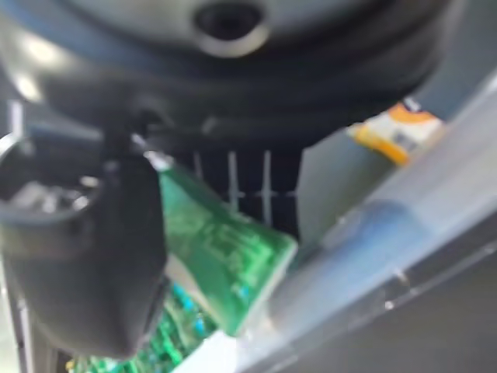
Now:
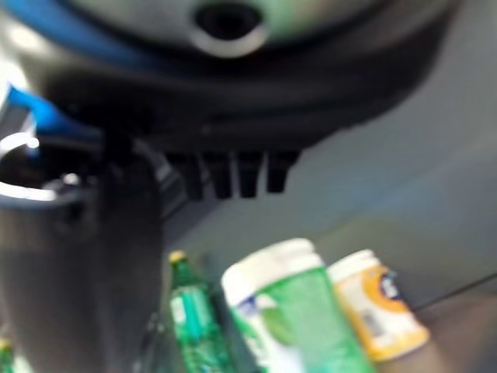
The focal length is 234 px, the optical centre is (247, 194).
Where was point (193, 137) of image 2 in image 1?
on the gripper
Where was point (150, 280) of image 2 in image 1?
on the gripper
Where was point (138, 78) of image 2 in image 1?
on the gripper
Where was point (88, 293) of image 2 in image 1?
on the gripper
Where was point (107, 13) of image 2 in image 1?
on the gripper
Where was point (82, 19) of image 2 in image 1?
on the gripper
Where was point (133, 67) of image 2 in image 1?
on the gripper
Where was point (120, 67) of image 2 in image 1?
on the gripper
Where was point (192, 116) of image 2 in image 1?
on the gripper
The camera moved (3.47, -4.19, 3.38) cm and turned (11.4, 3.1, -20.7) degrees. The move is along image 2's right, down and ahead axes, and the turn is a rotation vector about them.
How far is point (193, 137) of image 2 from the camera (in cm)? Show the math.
Same point in image 1: it moves with the camera, so can't triangulate
Estimated depth ≈ 6.4 cm
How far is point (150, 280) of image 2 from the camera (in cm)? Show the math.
Same point in image 1: it moves with the camera, so can't triangulate
Estimated depth ≈ 7.5 cm
